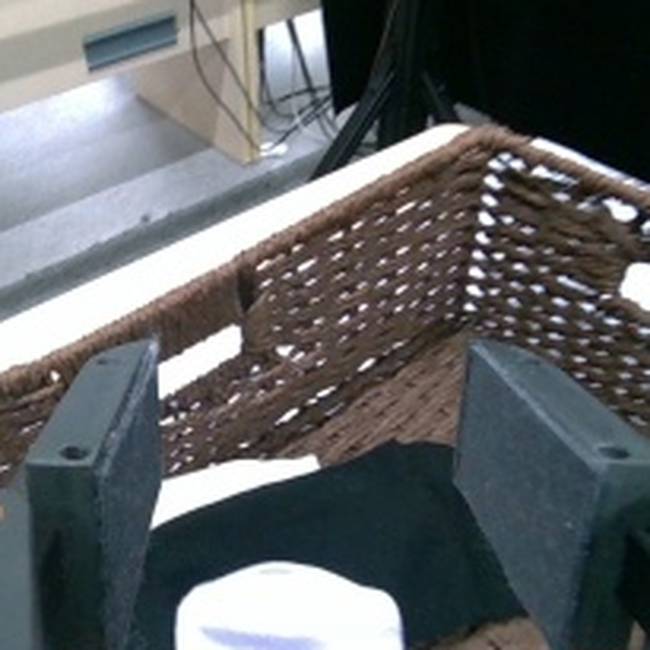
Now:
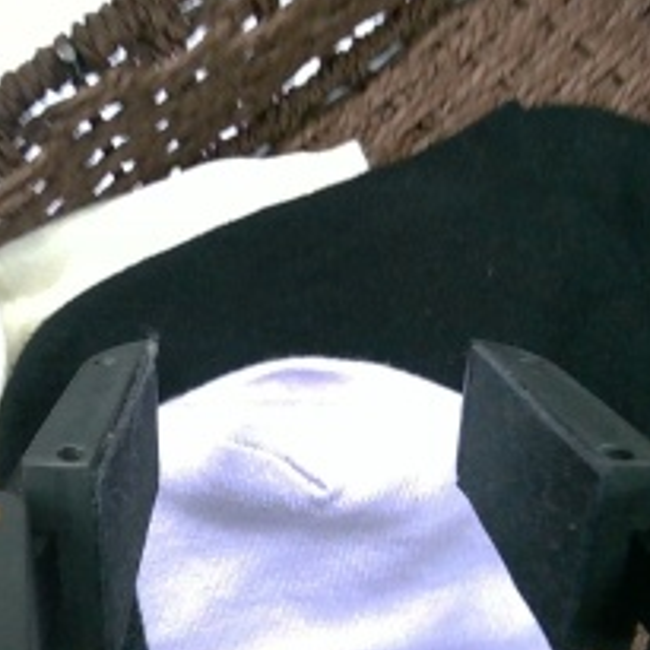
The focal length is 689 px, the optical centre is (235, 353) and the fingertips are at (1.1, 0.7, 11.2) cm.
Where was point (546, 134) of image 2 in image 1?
[413, 456]
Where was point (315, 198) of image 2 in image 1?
[289, 481]
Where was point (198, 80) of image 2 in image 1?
[232, 418]
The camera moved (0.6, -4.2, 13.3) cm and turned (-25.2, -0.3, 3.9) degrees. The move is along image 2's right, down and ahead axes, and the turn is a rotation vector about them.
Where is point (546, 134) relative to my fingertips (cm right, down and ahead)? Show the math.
Same point in image 1: (413, 456)
Lens distortion: small
Without the rotation = (413, 456) rotated by (25.2, 0.3, -3.9) degrees = (420, 133)
Disparity in x = 420 − 546 = -126 px
Pixels from centre = 420 − 235 = 185 px
Depth = (focal length × move right − pixels from centre × move ahead) / disparity = (689 × 0.6 − 185 × 13.3) / (-126) = (413.4 − 2460.5) / (-126) = -2047.1 / (-126) = 16.2 cm
Right of the camera = (x − centre x) × depth / focal length = (546 − 235) × 16.2 / 689 = 7.3 cm
Down from the camera = (y − centre y) × depth / focal length = (134 − 353) × 16.2 / 689 = -5.1 cm
Offset = (right, down, depth) − fingertips = (7.3, -5.1, 16.2) − (1.1, 0.7, 11.2) = (6.2, -5.8, 5.0) cm
Is that point where the fingertips would close? no
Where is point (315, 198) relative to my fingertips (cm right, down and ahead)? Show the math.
Same point in image 1: (289, 481)
Lens distortion: small
Without the rotation = (289, 481) rotated by (25.2, 0.3, -3.9) degrees = (292, 169)
Disparity in y = 169 − 198 = -29 px
Pixels from centre = 169 − 353 = -184 px
Depth = (focal length × move down − pixels from centre × move ahead) / disparity = (689 × (-4.2) − (-184) × 13.3) / (-29) = (-2893.8 − (-2447.2)) / (-29) = -446.6 / (-29) = 15.4 cm
Right of the camera = (x − centre x) × depth / focal length = (315 − 235) × 15.4 / 689 = 1.8 cm
Down from the camera = (y − centre y) × depth / focal length = (198 − 353) × 15.4 / 689 = -3.5 cm
Offset = (right, down, depth) − fingertips = (1.8, -3.5, 15.4) − (1.1, 0.7, 11.2) = (0.7, -4.2, 4.2) cm
Is that point where the fingertips would close? no
